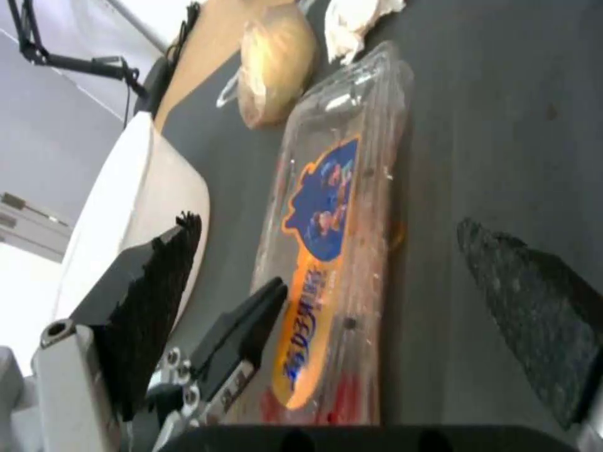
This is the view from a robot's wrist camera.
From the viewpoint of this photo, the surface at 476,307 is 151 mm away.
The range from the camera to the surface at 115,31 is 869 mm.
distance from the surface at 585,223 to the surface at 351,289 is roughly 105 mm
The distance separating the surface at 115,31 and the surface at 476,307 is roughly 1054 mm.
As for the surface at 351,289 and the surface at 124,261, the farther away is the surface at 351,289.
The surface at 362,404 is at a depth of 139 mm.
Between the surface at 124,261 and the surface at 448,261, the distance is 153 mm.
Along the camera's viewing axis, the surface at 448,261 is 167 mm out.
